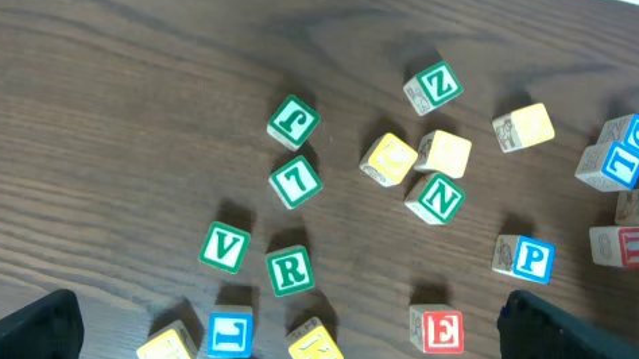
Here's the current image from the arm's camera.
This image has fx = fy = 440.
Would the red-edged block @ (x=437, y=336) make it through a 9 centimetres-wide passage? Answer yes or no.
yes

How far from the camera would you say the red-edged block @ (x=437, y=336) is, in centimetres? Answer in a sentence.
Measured from the camera, the red-edged block @ (x=437, y=336) is 32.0 centimetres away.

